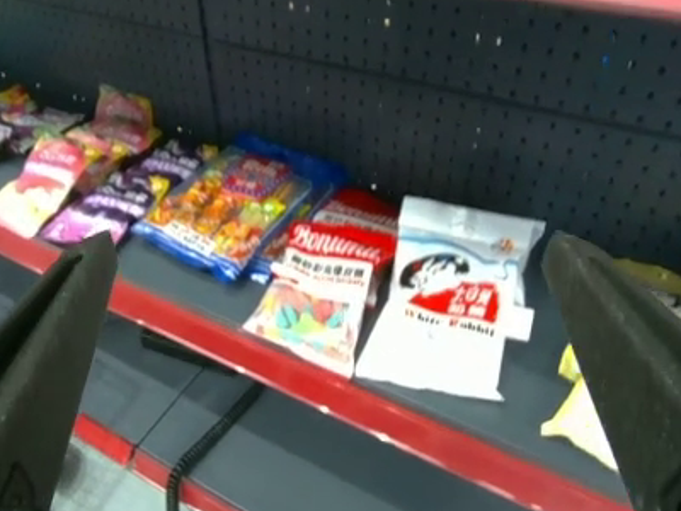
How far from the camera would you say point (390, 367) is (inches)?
22.1 inches.
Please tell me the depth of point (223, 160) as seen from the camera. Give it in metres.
0.767 metres, roughly.
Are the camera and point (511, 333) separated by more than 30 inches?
No
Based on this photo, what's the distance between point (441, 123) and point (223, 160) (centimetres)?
Estimated: 29.3 centimetres.
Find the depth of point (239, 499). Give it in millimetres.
About 870 millimetres.
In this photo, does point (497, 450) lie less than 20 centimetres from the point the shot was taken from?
No
